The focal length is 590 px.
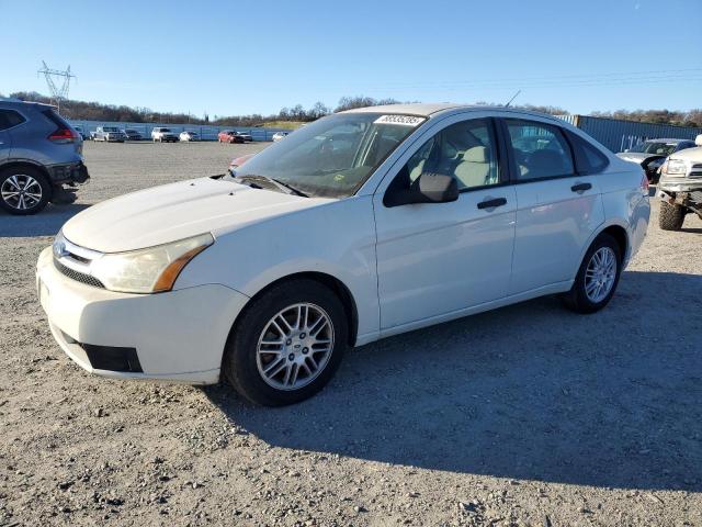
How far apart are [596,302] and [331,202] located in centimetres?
294

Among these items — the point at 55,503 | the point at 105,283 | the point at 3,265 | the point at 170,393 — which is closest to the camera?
the point at 55,503

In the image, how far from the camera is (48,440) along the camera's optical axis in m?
2.97

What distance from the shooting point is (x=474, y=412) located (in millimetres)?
3396

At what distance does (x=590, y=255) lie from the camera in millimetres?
4969

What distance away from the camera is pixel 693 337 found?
4.71 meters

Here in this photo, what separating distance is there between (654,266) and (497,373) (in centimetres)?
421

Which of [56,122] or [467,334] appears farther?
[56,122]

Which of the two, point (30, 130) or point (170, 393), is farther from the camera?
point (30, 130)

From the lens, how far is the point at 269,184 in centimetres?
389

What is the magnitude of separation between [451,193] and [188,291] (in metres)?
1.62

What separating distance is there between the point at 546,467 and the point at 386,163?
1.94 meters

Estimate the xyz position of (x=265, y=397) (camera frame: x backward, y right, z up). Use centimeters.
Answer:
(-328, -47, -75)

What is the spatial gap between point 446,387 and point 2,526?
7.95 ft

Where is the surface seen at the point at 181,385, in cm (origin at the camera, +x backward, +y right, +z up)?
(-362, -104, -75)

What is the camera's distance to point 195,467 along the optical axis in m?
2.81

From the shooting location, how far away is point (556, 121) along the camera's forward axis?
4.89m

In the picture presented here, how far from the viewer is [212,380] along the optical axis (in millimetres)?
3113

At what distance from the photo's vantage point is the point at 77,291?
3.01 metres

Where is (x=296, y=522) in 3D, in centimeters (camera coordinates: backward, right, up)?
(-245, -23, -107)

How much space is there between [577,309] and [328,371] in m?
2.63

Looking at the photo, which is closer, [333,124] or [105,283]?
[105,283]

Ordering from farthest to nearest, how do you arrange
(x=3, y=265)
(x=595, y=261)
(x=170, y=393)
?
(x=3, y=265)
(x=595, y=261)
(x=170, y=393)
